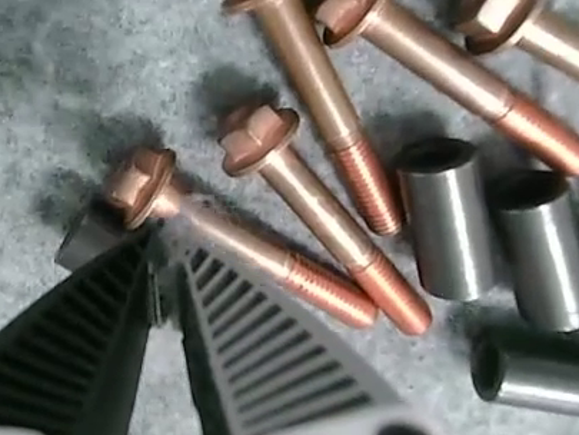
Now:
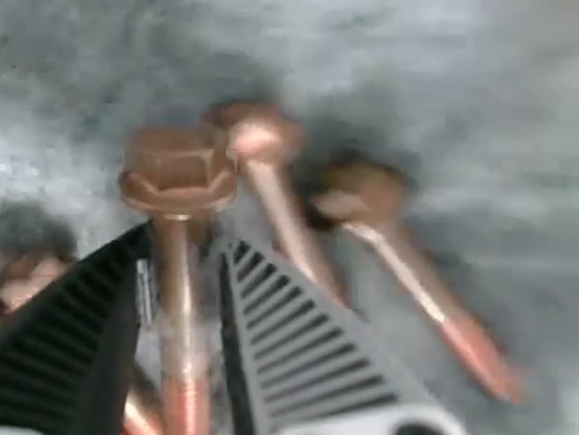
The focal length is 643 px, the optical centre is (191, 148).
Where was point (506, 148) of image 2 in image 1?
out of view
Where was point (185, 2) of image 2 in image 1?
out of view
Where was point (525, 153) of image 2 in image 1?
out of view
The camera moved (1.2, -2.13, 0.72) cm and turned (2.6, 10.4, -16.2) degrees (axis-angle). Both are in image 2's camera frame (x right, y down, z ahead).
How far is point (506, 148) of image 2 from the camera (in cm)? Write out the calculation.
Same point in image 1: out of view, so can't triangulate
Estimated depth ≈ 14.5 cm
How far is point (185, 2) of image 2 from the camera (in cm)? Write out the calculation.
Same point in image 1: out of view, so can't triangulate
Estimated depth ≈ 13.0 cm
